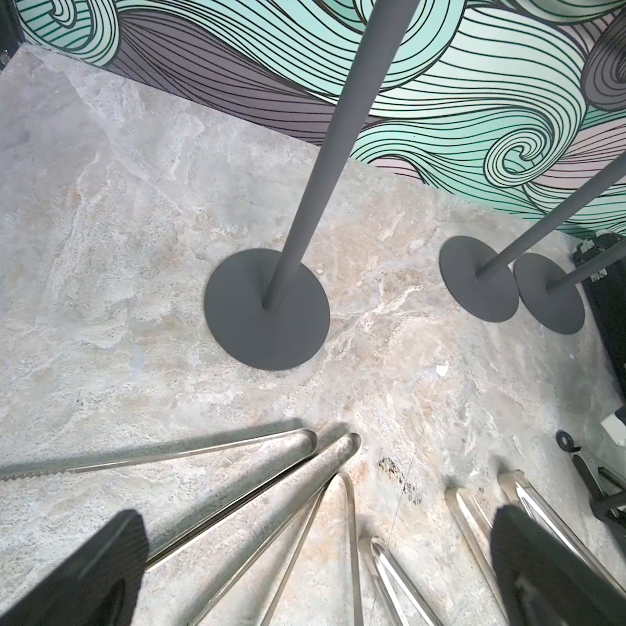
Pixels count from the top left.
[request] Describe the move, relative to the hand, that would put the fingertips at the pole near (333, 148). In m, please.
[reply] 0.010 m to the right, then 0.078 m up, then 0.185 m forward
